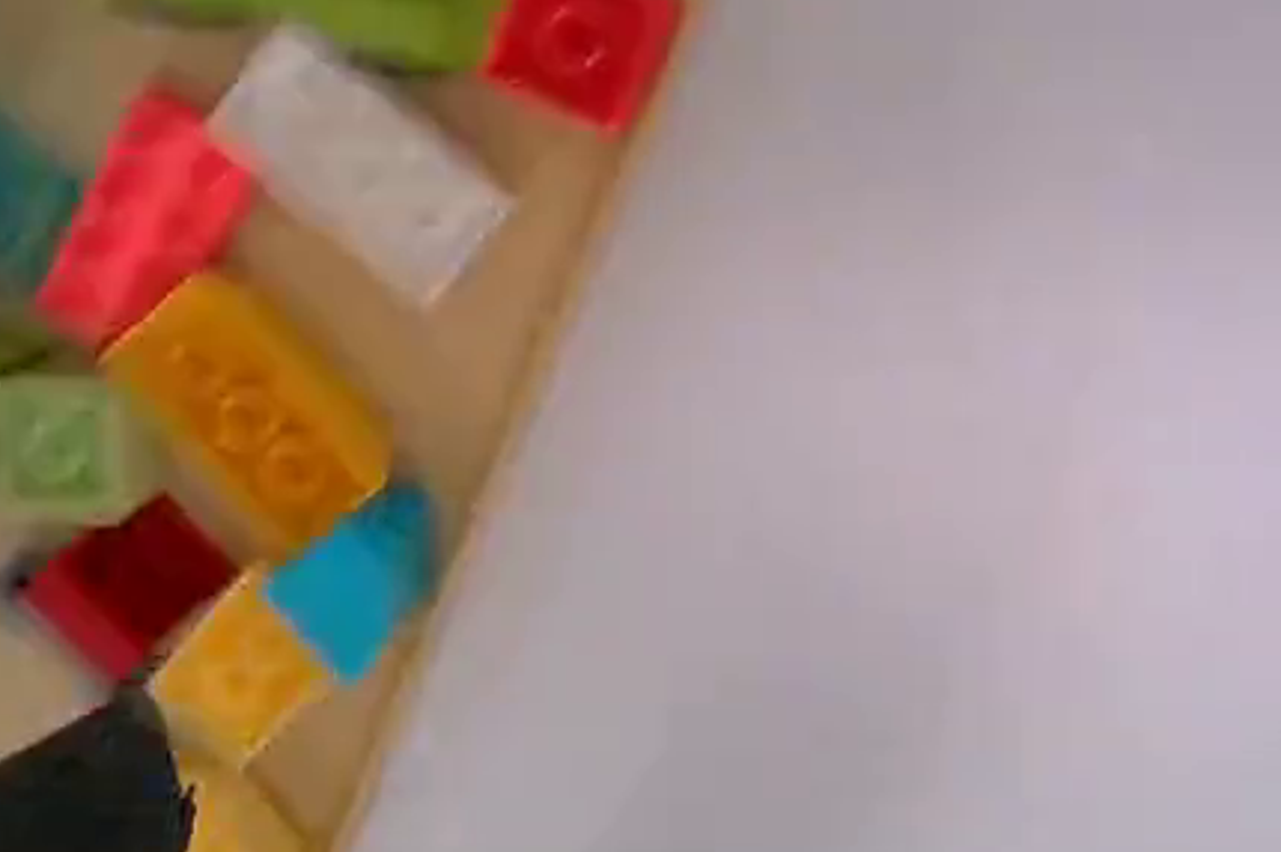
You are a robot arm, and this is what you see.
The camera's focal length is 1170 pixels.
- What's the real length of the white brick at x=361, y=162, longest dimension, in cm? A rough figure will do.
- 7 cm.
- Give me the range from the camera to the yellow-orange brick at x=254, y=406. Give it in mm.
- 270 mm.
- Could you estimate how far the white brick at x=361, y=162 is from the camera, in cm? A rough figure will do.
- 26 cm.
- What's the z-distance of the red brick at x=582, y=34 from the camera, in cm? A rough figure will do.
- 24 cm.
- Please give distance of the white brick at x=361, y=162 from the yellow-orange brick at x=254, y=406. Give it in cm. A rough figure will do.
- 6 cm.
